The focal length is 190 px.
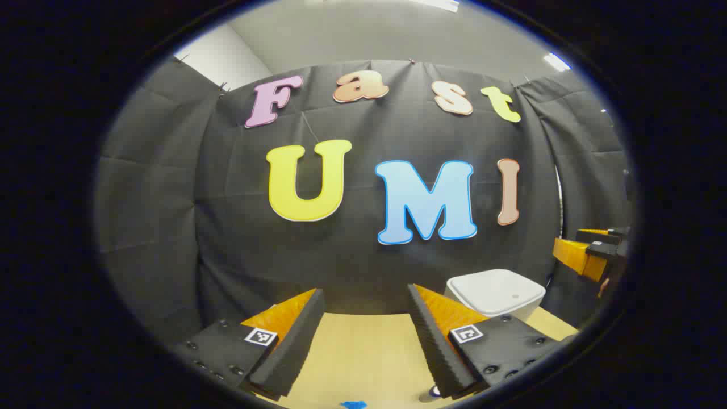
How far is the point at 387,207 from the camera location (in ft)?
2.134

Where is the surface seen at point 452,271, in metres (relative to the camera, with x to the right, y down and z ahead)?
(0.380, 0.301, 0.662)

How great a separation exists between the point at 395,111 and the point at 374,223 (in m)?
0.550

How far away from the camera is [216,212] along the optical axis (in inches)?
25.74

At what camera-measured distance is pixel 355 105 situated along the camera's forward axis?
0.677 m

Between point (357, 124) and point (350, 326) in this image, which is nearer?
point (350, 326)

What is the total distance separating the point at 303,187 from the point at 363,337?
67.3 centimetres

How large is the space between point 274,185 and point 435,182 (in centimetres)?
63.5

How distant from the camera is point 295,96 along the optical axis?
0.677m

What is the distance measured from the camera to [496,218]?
66.8 centimetres

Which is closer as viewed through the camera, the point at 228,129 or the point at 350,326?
the point at 350,326

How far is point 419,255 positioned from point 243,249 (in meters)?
0.741

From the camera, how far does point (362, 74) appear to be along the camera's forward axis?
0.688 metres

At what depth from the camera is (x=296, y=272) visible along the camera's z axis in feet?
2.144

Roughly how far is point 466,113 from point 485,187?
1.425 ft

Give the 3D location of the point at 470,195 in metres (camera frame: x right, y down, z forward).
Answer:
(0.452, -0.067, 0.669)

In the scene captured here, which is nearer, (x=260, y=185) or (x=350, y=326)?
(x=350, y=326)

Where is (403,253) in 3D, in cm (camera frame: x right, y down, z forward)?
(15.3, 18.9, 66.0)

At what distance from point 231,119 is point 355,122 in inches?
27.28

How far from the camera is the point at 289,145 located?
0.667 metres

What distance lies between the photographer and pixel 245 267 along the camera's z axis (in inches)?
25.61
